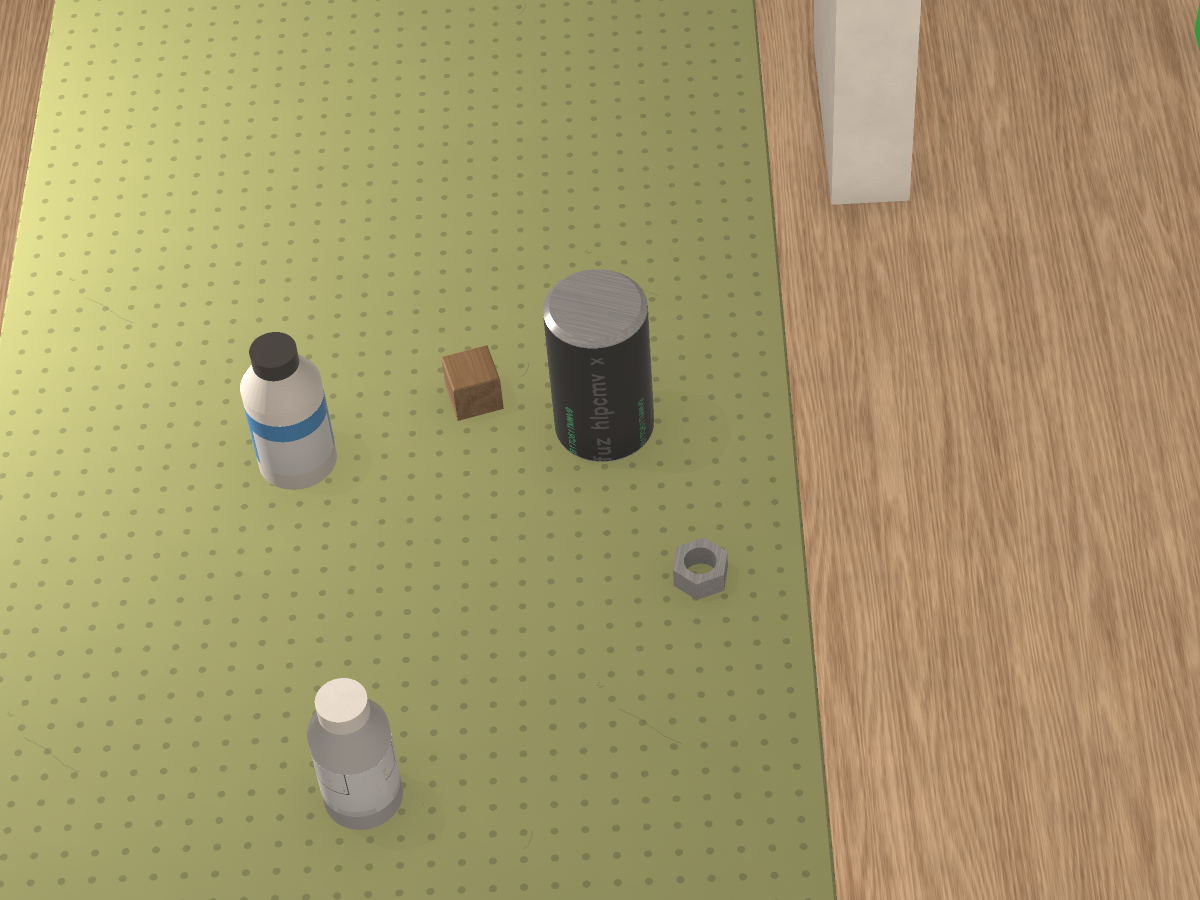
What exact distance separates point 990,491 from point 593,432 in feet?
3.158

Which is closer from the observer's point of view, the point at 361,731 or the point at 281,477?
the point at 361,731

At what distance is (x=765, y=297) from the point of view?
1.781 metres

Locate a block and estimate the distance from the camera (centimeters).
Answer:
(472, 382), 170.5 centimeters

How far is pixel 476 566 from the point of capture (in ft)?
5.412

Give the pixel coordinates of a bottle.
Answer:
(287,414)

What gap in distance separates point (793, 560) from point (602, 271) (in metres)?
0.219

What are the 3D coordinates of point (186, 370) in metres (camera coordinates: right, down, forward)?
(-0.282, -0.054, 1.767)

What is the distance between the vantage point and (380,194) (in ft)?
6.113

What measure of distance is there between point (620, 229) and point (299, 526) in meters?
0.330

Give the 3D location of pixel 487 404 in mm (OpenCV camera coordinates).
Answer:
(-75, -30, 1721)

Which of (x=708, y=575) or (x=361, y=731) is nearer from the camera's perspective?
(x=361, y=731)

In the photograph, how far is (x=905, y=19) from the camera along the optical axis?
2.596 m

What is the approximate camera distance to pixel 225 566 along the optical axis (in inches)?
65.36

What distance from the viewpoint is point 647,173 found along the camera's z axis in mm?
1863

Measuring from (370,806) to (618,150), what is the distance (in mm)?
580

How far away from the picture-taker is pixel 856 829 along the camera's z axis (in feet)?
7.604

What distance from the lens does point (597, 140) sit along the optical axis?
6.189 feet

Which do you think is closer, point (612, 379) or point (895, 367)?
point (612, 379)
